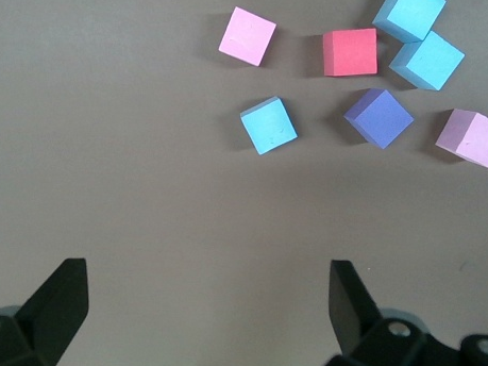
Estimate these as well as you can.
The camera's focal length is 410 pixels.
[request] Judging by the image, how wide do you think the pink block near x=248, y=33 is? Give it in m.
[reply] 0.059m
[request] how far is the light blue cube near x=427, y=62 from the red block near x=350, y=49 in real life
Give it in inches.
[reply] 4.3in
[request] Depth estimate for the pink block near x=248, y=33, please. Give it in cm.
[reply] 56.1cm
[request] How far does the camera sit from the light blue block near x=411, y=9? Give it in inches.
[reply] 22.0in
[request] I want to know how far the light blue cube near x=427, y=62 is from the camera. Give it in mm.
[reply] 568mm
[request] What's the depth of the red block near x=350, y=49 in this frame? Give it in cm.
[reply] 56.5cm
